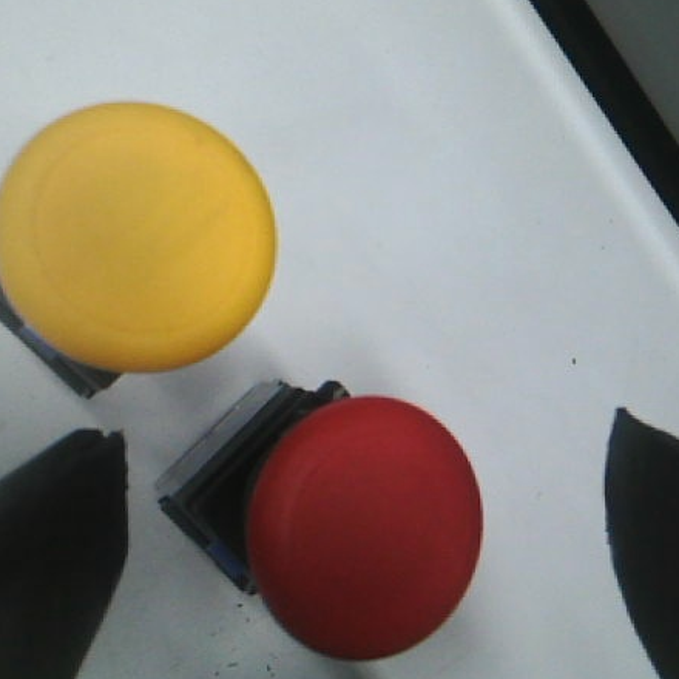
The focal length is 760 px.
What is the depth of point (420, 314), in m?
0.21
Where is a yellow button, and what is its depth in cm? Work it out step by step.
Position in the image: (136, 221)
Opposite edges: (134, 104), (134, 371)
Size in pixels = 371 − 104 = 267 px
Physical size ≈ 3.8 cm
Distance = focal length × physical size / size in pixels = 760 × 3.8 / 267 = 10.8 cm
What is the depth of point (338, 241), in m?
0.20
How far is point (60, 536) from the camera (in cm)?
9.5
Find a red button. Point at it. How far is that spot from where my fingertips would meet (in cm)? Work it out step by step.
Where the fingertips would meet: at (365, 523), depth ≈ 11.6 cm
Red button: at (364, 503), depth ≈ 11.4 cm
Ahead = object depth − fingertip depth = 11.4 − 11.6 = -0.2 cm
Right of the fingertips ≈ 0.0 cm
Down from the fingertips ≈ -0.3 cm
Straight-line distance = √(ahead² + right² + down²) = √((-0.2)² + 0.0² + (-0.3)²) = 0.4 cm
